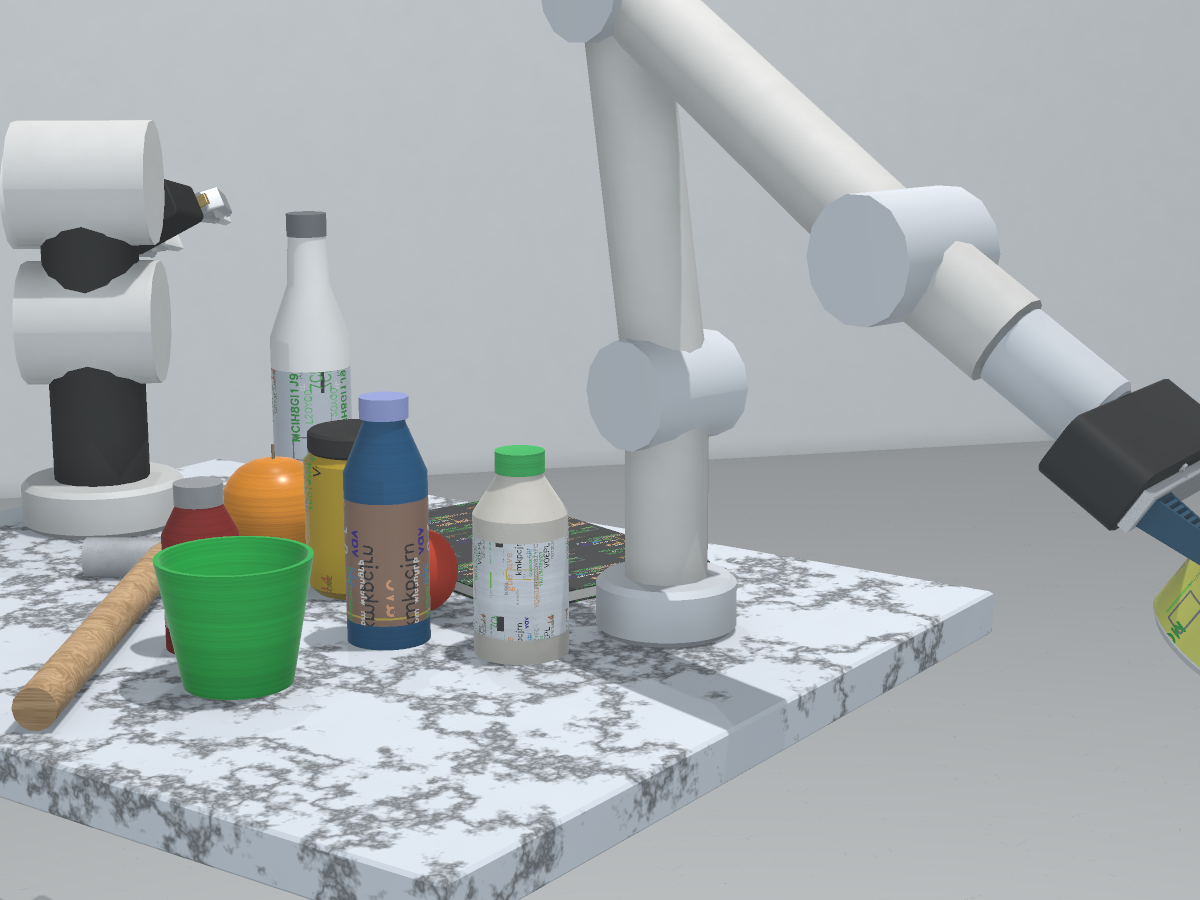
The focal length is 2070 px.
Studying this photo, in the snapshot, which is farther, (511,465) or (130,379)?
(130,379)

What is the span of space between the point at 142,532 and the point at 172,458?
3.353 m

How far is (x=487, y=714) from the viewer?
1143mm

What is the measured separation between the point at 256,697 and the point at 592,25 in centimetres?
43.6

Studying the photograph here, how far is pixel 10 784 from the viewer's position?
3.591 feet

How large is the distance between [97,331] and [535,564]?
456mm

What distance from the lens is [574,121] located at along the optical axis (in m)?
4.882

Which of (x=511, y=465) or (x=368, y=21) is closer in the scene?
(x=511, y=465)

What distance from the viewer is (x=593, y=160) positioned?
491.2 cm

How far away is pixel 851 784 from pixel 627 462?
1820 millimetres

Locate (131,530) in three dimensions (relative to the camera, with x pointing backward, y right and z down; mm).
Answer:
(-1523, -345, 59)

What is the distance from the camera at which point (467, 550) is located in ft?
4.763

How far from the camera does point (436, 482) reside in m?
4.895

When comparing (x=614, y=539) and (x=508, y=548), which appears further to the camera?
(x=614, y=539)

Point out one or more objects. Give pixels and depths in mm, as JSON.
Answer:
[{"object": "hammer", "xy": [95, 629], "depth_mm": 1218}]

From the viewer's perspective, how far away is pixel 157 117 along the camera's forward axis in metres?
4.654

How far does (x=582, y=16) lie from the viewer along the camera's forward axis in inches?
48.15

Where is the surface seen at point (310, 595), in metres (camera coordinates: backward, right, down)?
(-1.374, -0.192, 0.097)
